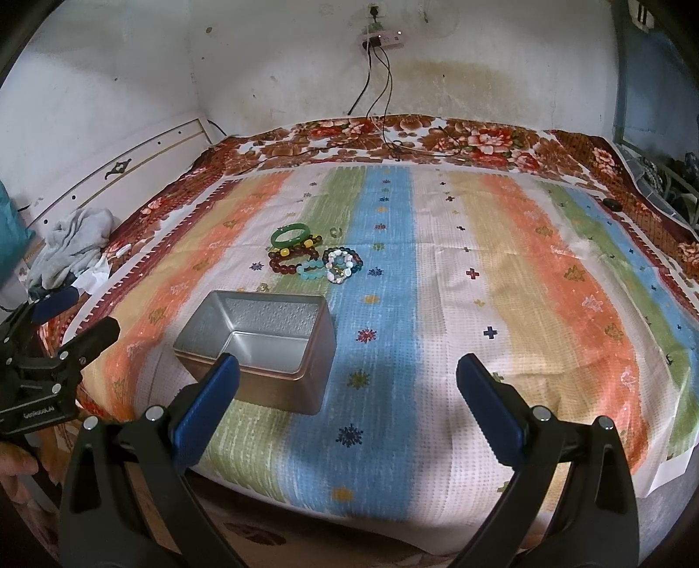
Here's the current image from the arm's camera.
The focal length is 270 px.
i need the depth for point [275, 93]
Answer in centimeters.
about 101.0 centimeters
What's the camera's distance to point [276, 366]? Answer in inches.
about 10.7 inches
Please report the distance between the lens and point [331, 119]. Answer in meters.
about 1.051 meters
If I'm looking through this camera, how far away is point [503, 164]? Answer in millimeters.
about 714 millimeters
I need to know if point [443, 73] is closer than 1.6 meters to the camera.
yes
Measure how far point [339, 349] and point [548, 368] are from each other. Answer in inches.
about 9.3 inches
